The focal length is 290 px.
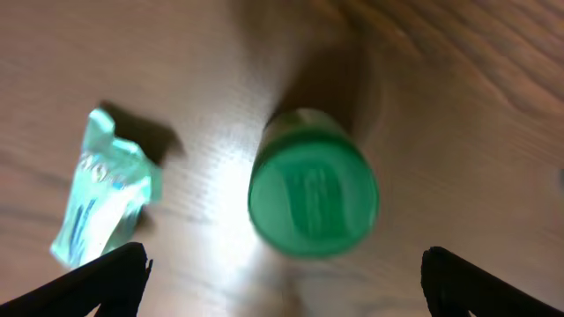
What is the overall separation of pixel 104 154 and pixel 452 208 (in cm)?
27.1

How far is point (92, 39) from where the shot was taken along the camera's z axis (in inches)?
7.55

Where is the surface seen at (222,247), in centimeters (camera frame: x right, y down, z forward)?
(-5.5, 7.8, 25.2)

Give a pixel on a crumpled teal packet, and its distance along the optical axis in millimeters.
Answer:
[100, 190], 187 millimeters

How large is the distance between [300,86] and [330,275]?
17.2 cm

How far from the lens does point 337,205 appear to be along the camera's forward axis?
0.145 metres

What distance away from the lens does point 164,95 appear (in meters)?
0.205

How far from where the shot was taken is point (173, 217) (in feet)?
0.790

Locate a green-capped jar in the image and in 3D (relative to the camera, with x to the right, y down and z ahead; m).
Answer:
(314, 195), at (0.015, 0.018, 0.143)

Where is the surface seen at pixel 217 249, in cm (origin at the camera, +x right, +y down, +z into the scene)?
(-6.0, 8.0, 25.3)

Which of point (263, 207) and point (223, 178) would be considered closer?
point (263, 207)

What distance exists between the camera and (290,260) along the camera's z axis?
257mm

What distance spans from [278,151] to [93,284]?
85mm

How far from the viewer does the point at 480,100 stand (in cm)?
20.9

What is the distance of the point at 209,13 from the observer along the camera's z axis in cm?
18.7

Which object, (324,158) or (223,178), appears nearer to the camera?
(324,158)

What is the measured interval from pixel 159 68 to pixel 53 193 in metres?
0.141

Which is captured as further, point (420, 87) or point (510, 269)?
point (510, 269)

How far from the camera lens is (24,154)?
0.220 metres
